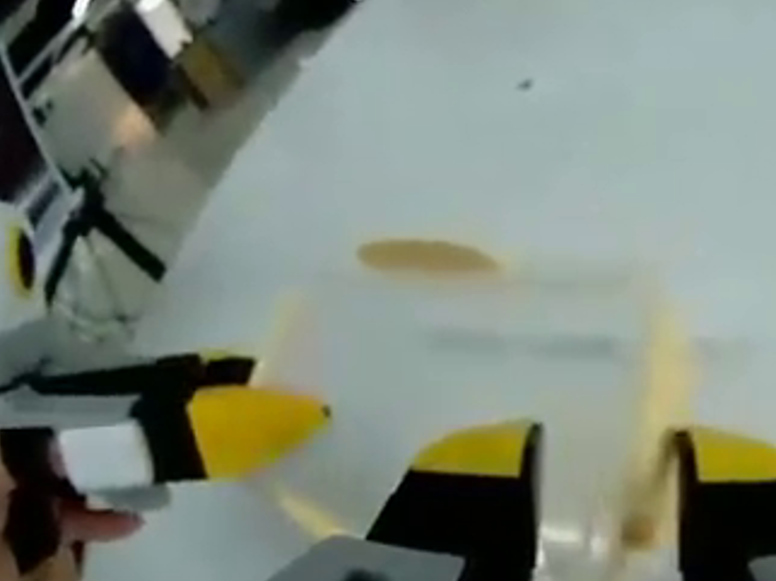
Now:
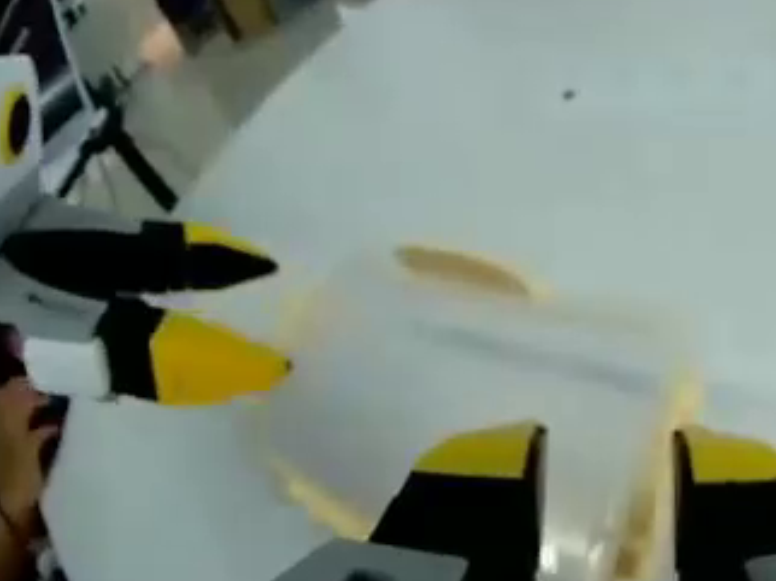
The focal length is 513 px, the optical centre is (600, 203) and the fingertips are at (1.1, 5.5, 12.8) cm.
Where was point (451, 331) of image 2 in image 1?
[432, 325]
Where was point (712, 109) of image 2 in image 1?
[667, 71]
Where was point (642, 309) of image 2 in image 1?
[620, 274]
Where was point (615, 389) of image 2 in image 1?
[604, 360]
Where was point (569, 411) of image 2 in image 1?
[561, 393]
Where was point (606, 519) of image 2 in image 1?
[606, 493]
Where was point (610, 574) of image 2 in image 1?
[619, 548]
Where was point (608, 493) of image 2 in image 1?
[605, 468]
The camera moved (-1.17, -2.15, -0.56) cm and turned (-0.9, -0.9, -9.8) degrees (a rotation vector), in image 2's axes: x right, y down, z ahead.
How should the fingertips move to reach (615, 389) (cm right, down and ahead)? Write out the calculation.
Same point in image 1: (604, 360)
Lens distortion: too large to triangulate
Estimated depth ≈ 22.2 cm
Right of the camera ≈ 0.7 cm
Down from the camera ≈ 8.4 cm
From the fingertips = (right, down, depth) - fingertips = (0.7, 8.4, 22.2) - (1.1, 5.5, 12.8) = (-0.4, 2.9, 9.4) cm
If I closed now, would that point be between the fingertips? no
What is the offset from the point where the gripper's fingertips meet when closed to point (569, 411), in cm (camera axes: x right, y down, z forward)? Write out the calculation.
Same point in image 1: (561, 393)
Lens distortion: too large to triangulate
Estimated depth ≈ 22.0 cm
Right of the camera ≈ -1.4 cm
Down from the camera ≈ 9.4 cm
From the fingertips = (right, down, depth) - fingertips = (-1.4, 9.4, 22.0) - (1.1, 5.5, 12.8) = (-2.5, 3.9, 9.2) cm
If I closed now, would that point be between the fingertips? no
